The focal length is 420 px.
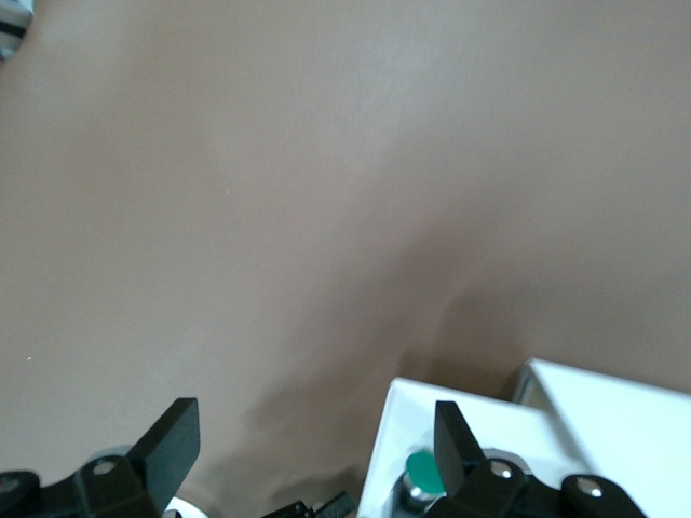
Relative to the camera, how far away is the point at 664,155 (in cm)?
34.9

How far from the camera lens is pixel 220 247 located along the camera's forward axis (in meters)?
0.421

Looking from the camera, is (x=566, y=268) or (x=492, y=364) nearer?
(x=566, y=268)

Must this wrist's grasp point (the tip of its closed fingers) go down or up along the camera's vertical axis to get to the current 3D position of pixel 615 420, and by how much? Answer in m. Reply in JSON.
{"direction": "down", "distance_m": 0.066}

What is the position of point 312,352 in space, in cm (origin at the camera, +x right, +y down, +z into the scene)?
(-3.8, 9.7, 44.1)

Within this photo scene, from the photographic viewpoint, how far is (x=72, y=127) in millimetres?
405

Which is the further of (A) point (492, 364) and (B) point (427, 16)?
(A) point (492, 364)

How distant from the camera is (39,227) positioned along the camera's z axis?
1.442 ft

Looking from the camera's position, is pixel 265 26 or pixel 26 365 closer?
pixel 265 26

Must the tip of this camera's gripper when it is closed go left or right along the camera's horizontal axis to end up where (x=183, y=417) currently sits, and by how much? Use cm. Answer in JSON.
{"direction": "left", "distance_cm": 4.3}

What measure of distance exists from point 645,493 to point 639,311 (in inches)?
7.47

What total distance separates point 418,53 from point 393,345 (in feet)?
0.897

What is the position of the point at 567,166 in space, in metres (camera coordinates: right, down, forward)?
(0.190, -0.082, 0.361)

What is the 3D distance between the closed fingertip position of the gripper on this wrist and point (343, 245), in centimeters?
25.2

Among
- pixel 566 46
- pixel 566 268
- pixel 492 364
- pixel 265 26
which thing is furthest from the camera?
pixel 492 364

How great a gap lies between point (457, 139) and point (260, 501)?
0.468 metres

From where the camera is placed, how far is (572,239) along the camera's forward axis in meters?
0.377

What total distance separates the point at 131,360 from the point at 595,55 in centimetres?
54.5

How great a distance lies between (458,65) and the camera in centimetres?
35.0

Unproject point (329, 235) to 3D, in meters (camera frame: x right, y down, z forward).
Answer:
(-0.018, -0.024, 0.404)

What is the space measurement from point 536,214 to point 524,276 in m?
0.060

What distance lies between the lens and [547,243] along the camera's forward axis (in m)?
0.381

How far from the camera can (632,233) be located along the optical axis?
14.53 inches

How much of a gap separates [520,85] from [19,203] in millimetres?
505

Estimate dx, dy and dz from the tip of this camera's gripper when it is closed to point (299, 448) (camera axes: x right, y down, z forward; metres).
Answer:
(-0.045, 0.155, 0.312)

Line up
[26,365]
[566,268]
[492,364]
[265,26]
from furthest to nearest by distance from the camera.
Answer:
[26,365] > [492,364] > [566,268] > [265,26]

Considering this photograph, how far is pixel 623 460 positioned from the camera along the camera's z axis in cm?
27.8
